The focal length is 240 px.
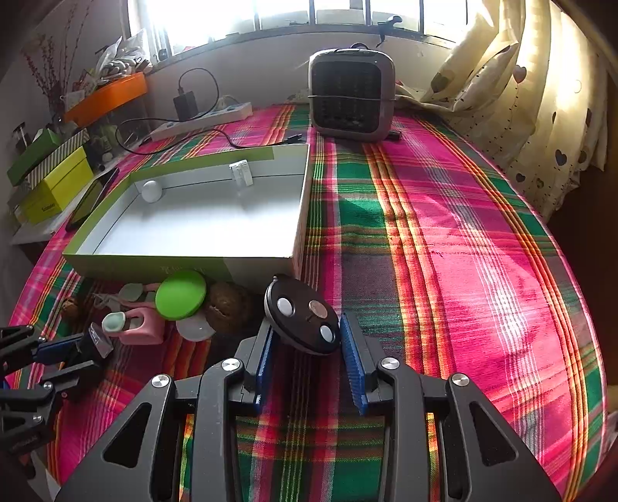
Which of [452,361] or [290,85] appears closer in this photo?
[452,361]

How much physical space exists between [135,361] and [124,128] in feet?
2.22

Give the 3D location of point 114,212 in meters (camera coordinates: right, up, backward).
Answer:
(-0.233, 0.057, -0.215)

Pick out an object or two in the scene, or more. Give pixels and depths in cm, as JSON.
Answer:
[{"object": "black round disc", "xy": [303, 314], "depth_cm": 10.6}, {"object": "small heater", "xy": [351, 94], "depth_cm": 24.3}, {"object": "plaid tabletop", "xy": [444, 239], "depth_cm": 16.6}]

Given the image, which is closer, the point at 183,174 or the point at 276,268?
the point at 276,268

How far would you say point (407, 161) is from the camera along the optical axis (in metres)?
0.25

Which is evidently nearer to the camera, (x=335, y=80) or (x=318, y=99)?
(x=335, y=80)

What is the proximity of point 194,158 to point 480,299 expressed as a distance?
29.1cm

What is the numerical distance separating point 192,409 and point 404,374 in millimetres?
75

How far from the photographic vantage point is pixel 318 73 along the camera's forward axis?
238 mm

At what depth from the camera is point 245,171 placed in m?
0.21

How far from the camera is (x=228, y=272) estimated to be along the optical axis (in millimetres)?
126

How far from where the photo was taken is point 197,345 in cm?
12.5

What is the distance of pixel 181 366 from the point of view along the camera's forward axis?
0.381 feet

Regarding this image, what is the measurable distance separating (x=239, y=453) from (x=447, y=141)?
17.84 inches

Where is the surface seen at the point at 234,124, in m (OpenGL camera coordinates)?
(-0.143, 0.264, -0.399)

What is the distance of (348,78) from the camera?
22.9 centimetres

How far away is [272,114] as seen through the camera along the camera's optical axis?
423 mm
